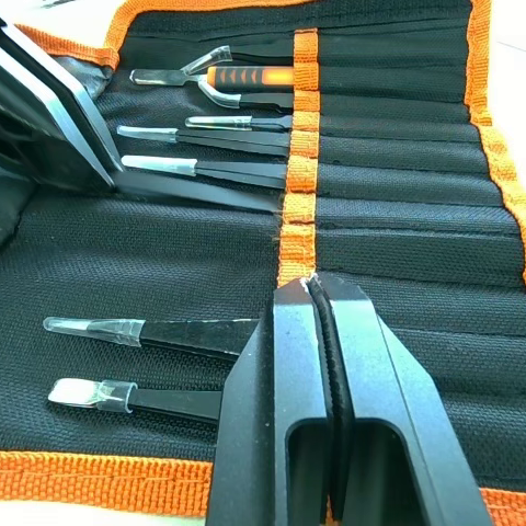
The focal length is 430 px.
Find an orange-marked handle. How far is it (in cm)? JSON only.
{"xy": [232, 79], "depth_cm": 17.7}
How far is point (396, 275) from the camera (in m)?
0.124
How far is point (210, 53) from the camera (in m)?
0.188
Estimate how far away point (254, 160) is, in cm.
15.6
